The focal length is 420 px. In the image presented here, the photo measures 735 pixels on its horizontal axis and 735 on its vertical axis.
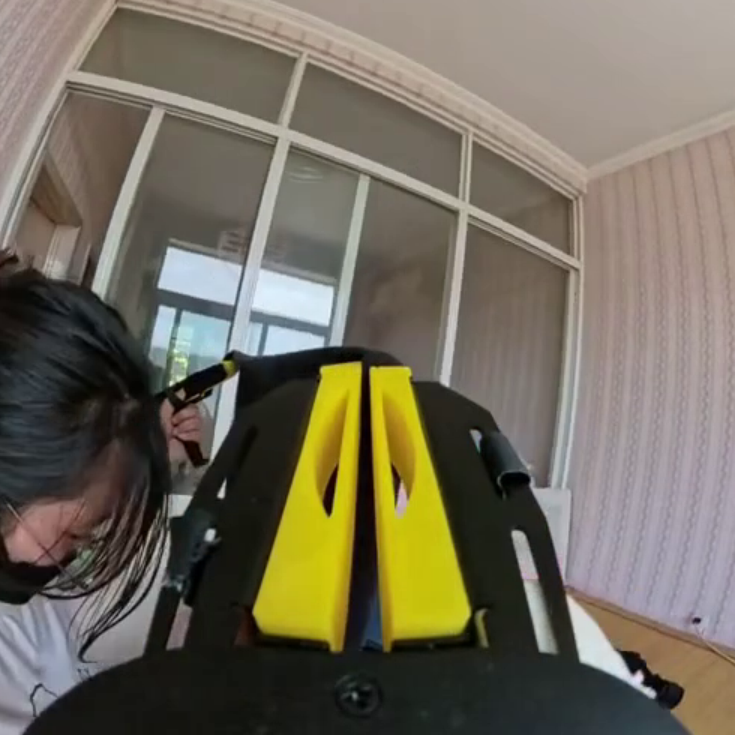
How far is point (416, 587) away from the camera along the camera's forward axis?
0.063m

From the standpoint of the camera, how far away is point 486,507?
7.5cm

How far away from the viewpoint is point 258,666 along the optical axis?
0.047 meters

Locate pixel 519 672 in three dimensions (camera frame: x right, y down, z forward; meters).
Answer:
(0.021, 0.040, 0.046)

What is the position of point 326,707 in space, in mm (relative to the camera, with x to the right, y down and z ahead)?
(-5, 42, 43)

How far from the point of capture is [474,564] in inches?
2.60

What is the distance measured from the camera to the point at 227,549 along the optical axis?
0.067 m

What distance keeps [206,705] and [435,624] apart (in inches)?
1.39

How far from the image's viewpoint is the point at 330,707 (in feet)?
0.140

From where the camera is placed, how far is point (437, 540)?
70 millimetres

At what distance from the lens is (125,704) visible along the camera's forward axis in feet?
0.130

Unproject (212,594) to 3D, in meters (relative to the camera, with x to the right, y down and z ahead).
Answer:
(-0.025, 0.037, 0.060)

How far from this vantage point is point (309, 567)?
66mm
